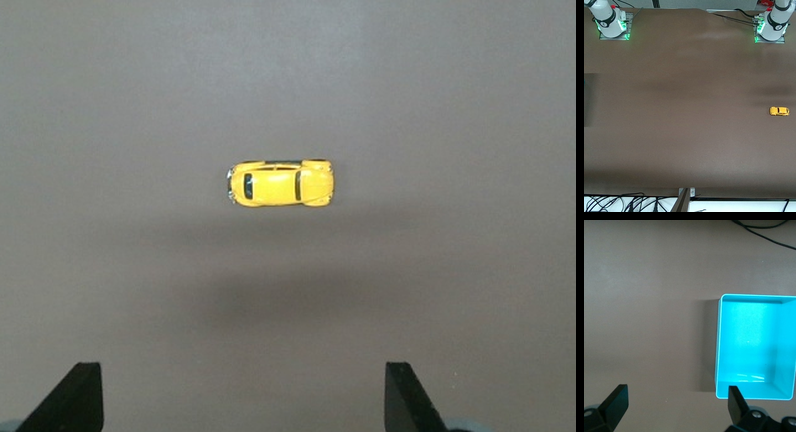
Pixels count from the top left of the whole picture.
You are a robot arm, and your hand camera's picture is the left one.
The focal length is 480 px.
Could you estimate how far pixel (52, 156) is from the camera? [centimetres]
Somewhere near 50.4 centimetres.

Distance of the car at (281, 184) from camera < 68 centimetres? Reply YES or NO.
YES

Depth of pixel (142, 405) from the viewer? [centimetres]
It's about 55.9 centimetres away.

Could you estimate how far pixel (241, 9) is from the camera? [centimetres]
That's 47.7 centimetres.

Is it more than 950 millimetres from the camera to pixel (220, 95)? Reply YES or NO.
NO

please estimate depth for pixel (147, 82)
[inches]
19.3 inches from the camera.

